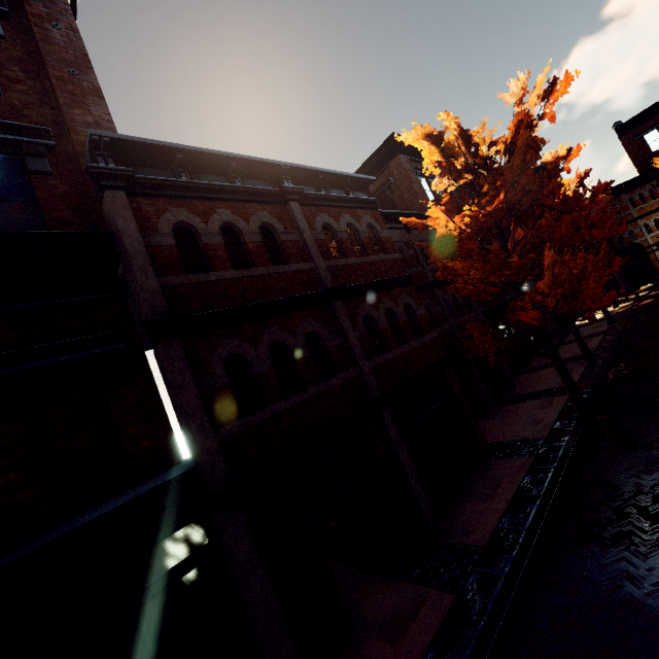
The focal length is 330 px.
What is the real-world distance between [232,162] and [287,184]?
4.75ft

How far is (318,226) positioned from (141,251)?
4.65m

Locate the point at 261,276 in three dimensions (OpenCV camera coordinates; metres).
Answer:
(-1.49, -1.15, 7.16)

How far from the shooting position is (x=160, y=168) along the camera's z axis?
6.54m

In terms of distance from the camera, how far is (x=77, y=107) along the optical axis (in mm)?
6426

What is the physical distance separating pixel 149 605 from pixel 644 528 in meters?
8.00

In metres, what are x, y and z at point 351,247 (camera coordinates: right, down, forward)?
(0.64, -2.36, 9.52)

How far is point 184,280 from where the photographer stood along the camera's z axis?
5.97 meters

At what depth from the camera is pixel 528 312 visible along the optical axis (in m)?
8.62

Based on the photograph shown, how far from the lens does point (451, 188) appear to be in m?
11.4

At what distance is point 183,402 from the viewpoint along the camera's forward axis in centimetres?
517

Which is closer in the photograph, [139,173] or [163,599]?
[163,599]

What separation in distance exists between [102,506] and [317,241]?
692 centimetres

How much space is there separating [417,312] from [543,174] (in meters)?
5.44

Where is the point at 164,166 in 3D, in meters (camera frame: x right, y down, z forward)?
(-3.30, -3.26, 6.57)

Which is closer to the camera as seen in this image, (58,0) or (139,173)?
(139,173)

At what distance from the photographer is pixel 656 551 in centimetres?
513

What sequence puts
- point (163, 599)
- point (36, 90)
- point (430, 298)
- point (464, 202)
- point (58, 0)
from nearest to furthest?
point (163, 599), point (36, 90), point (58, 0), point (464, 202), point (430, 298)

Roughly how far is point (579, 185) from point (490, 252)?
16.3m

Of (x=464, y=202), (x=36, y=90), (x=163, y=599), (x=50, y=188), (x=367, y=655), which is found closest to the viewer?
(x=163, y=599)

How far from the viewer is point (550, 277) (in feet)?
30.9

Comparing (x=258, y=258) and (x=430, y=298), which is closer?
(x=258, y=258)

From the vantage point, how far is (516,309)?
16766 millimetres
